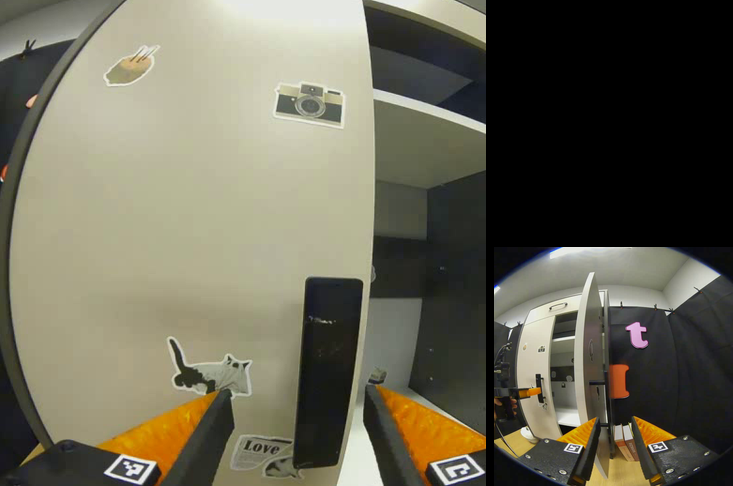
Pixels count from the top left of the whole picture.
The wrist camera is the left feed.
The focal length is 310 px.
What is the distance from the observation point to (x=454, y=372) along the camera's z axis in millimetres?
345

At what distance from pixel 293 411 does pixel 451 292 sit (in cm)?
38.1

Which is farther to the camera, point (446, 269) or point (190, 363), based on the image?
point (446, 269)

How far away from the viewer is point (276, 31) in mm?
196

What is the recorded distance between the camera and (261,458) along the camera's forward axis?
171 millimetres

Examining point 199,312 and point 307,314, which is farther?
point 199,312

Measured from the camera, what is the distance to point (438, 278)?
44.4cm

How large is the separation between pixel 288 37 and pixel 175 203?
0.606 ft

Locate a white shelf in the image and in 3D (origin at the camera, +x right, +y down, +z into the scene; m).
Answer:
(439, 139), at (0.218, -0.141, 0.271)

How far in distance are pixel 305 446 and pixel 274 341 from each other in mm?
79

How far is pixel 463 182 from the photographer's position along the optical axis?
0.371 meters

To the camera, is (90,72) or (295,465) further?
(90,72)

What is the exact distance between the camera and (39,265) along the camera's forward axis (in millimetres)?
175

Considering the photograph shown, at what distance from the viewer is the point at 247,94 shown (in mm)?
188

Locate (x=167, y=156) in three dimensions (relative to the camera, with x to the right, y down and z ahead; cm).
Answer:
(-5.0, -6.3, 18.3)

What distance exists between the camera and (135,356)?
174 millimetres

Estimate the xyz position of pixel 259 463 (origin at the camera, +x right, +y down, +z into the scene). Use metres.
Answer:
(0.002, 0.191, 0.171)

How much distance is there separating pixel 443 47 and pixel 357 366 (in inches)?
17.89
